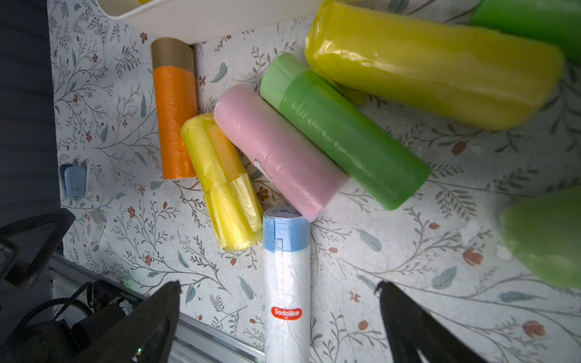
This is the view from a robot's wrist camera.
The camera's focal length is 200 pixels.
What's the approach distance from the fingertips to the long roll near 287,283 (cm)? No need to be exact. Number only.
6
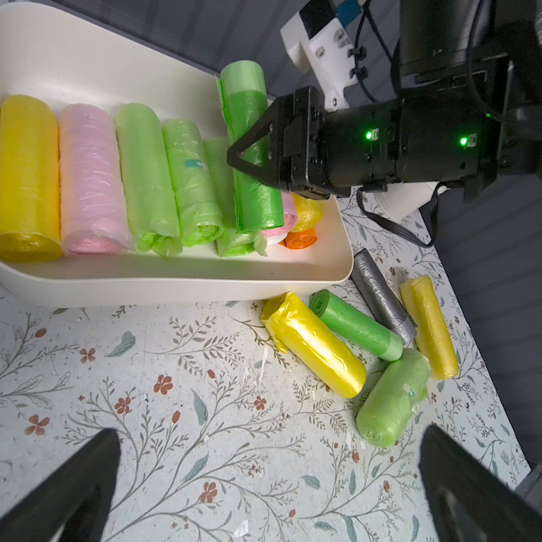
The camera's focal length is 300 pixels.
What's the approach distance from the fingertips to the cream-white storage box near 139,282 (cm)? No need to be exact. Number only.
14
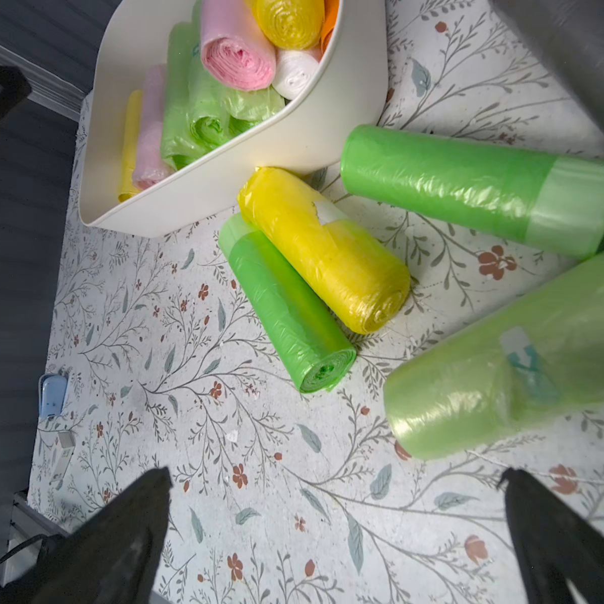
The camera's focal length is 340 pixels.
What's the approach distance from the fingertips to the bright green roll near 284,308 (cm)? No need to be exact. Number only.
14
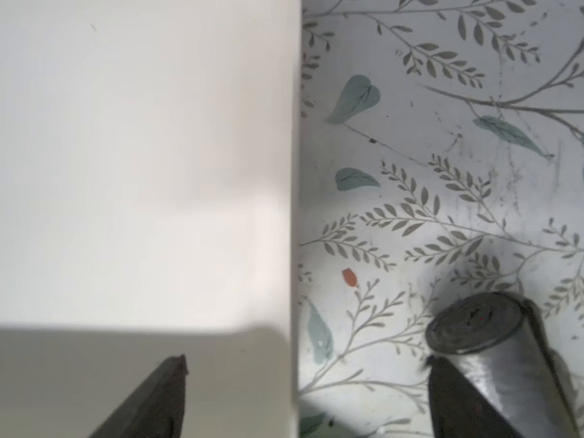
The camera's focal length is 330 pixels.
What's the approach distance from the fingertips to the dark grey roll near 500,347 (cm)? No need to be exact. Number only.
3
